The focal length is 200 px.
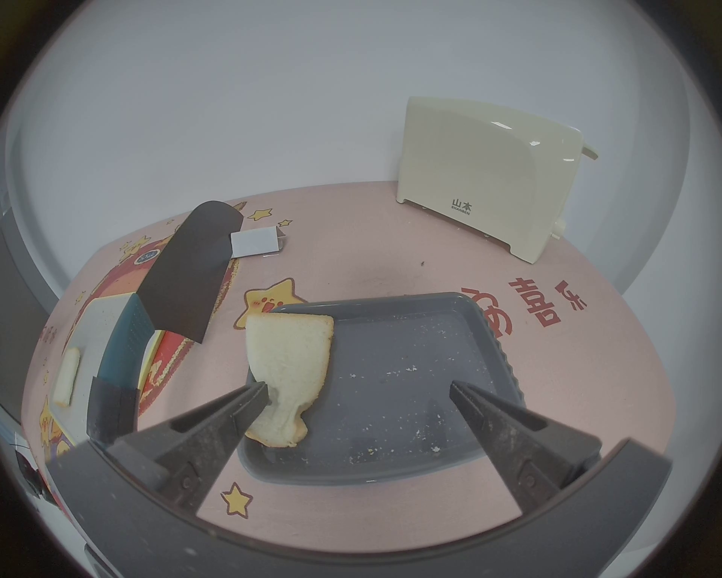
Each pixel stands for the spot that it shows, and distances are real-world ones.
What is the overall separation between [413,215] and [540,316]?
0.674ft

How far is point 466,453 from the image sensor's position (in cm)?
7.9

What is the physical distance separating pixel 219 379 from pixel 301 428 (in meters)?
0.072

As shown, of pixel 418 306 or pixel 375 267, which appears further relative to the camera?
pixel 375 267

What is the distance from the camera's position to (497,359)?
0.356ft

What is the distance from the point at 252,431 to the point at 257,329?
0.197 feet

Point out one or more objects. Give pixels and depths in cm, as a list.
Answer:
- grey plate [421,355]: 12.2 cm

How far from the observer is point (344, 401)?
10.1 cm

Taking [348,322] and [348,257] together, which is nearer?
[348,322]

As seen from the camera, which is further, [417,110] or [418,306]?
[417,110]

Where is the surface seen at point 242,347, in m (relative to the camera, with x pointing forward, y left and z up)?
(0.127, 0.087, -0.043)

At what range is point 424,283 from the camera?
17.2 cm

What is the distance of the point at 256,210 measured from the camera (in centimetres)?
29.9

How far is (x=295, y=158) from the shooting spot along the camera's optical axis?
0.323m

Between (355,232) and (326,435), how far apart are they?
20.8 cm

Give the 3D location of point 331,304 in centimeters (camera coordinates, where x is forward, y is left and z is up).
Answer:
(14.2, 2.2, -1.2)

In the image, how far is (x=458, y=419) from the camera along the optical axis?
91 mm

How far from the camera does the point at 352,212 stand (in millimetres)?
278
